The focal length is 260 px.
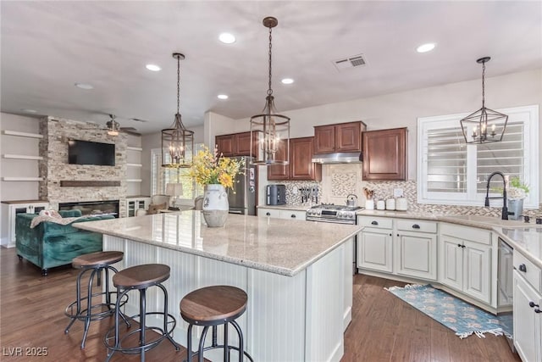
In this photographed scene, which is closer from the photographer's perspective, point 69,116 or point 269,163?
point 269,163

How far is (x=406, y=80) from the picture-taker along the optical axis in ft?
11.7

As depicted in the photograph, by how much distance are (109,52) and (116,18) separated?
0.74 m

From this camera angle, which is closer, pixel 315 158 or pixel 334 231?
pixel 334 231

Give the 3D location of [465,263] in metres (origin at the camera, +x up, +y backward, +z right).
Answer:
(-0.92, -2.91, 2.17)

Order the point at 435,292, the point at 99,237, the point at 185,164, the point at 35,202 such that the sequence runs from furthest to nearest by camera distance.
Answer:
the point at 35,202, the point at 99,237, the point at 435,292, the point at 185,164

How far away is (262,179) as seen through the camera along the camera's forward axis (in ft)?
16.8

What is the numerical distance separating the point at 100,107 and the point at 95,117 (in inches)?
39.0

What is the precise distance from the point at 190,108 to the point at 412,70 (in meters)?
3.77

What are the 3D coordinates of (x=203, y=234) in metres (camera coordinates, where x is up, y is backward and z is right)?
(-0.42, -2.05, -0.53)

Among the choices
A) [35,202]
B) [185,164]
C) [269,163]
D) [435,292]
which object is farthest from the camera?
[35,202]

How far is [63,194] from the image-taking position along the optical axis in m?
5.88

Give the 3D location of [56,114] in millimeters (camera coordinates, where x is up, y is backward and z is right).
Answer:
(1409, -5574, -4578)

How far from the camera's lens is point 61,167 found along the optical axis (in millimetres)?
5895

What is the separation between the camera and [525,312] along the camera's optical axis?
1.80 metres

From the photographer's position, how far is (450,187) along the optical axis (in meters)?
3.76

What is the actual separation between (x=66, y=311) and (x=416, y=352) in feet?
10.9

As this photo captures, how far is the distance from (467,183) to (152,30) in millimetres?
4253

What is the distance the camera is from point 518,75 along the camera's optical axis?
10.9ft

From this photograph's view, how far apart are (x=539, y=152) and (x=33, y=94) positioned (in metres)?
7.29

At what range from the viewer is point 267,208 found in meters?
4.68

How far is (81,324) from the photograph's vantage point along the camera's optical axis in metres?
2.52

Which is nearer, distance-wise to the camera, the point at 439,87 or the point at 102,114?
the point at 439,87
